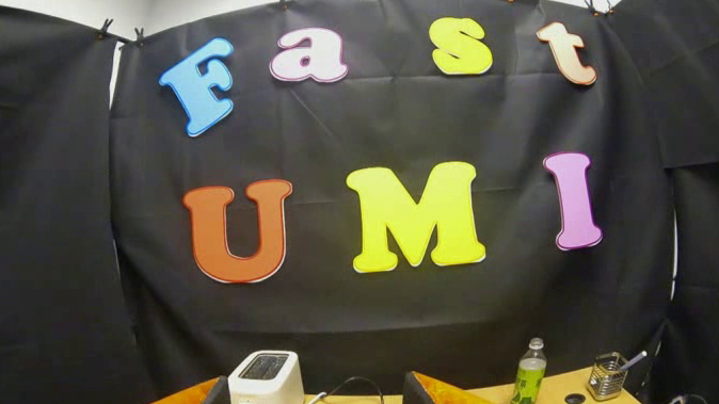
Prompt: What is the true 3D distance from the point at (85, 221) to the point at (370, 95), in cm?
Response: That's roughly 87.8 cm.

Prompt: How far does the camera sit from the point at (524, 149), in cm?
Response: Estimated at 84.7 cm.

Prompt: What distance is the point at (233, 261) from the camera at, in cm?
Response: I'd estimate 82.6 cm.

